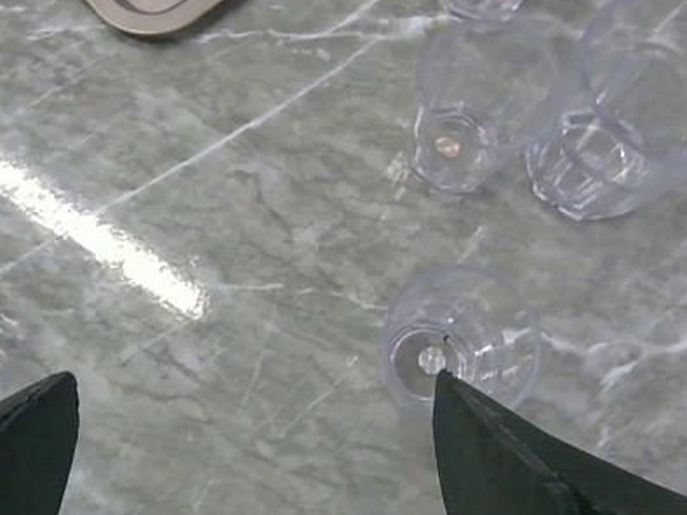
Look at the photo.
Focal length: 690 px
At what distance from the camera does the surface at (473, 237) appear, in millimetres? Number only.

365

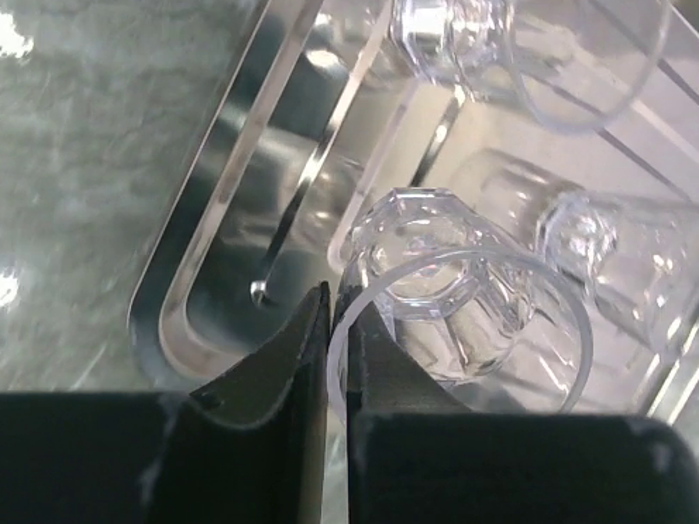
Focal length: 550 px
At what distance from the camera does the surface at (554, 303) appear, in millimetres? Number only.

270

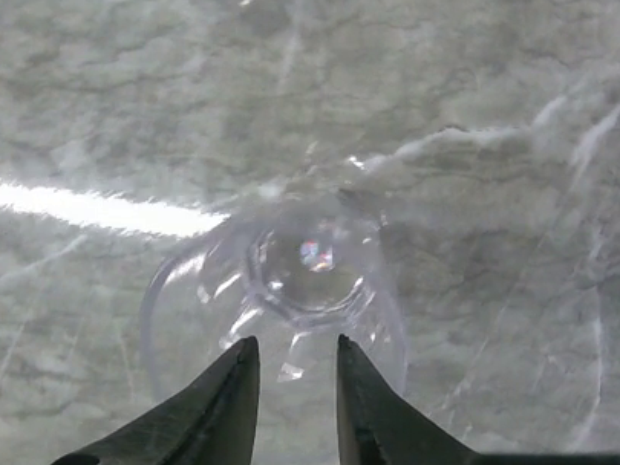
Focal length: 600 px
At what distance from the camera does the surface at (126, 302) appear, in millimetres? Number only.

225

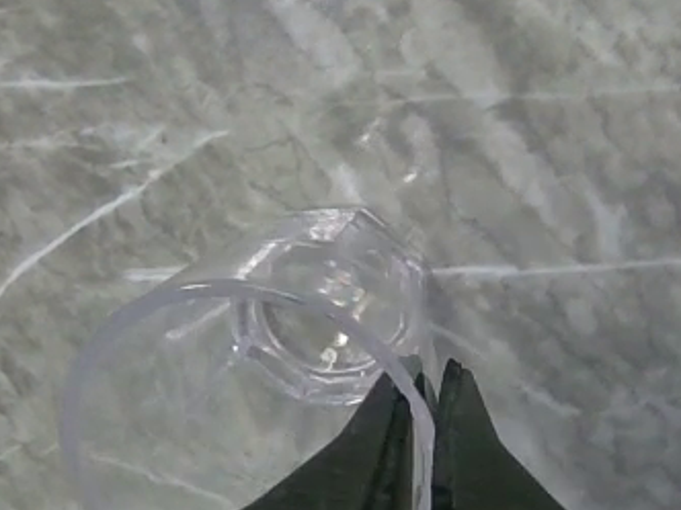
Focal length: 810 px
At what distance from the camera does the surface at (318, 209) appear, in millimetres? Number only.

196

